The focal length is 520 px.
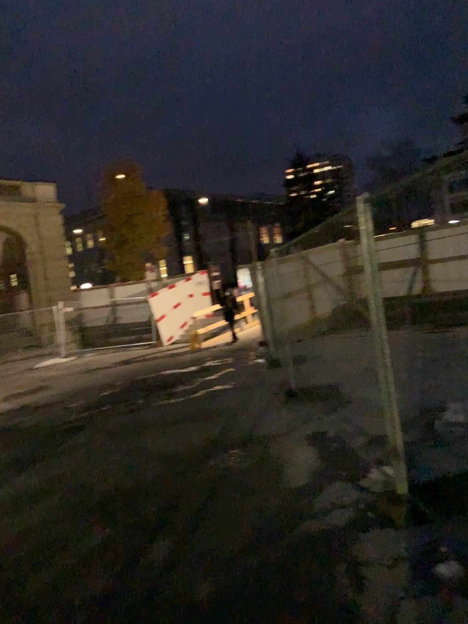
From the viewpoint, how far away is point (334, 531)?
3.11 meters

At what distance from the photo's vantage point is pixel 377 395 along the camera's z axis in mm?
3486

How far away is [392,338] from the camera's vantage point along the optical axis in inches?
123

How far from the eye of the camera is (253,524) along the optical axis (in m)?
3.38

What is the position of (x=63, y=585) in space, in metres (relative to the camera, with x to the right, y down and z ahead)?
(-0.97, 1.59, 2.95)

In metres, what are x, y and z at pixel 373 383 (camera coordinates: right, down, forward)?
(1.01, 0.56, 3.72)

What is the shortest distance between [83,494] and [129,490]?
398 millimetres

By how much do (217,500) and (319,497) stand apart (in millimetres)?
775

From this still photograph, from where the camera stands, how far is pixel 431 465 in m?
2.81

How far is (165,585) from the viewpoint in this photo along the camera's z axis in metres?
2.79

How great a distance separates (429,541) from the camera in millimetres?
2832

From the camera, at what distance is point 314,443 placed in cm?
473

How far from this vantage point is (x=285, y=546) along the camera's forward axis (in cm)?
300

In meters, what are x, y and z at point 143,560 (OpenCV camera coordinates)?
(-0.53, 1.52, 3.08)
